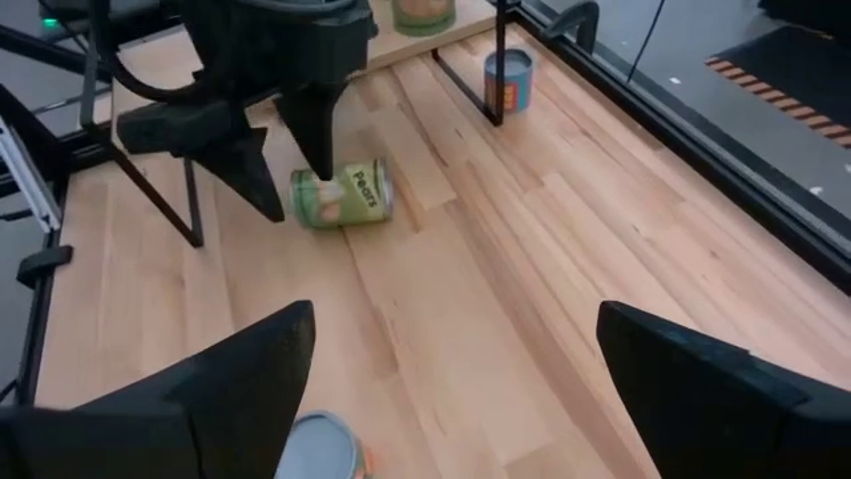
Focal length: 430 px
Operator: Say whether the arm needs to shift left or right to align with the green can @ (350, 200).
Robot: Looks like left.
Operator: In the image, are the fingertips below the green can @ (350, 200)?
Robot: Yes.
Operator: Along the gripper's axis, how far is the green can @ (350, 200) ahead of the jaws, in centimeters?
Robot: 34.4 cm more.
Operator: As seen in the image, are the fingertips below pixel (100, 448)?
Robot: No.
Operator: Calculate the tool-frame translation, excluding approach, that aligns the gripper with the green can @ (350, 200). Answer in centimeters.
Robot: You'd move 8.6 cm left and 6.1 cm down.
